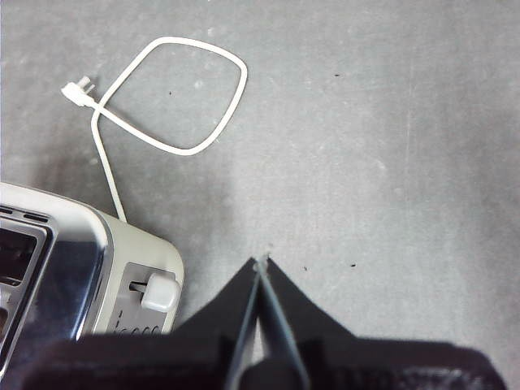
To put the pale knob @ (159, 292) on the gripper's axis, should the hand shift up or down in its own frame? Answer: Down.
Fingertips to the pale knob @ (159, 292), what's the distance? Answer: 17.3 centimetres.
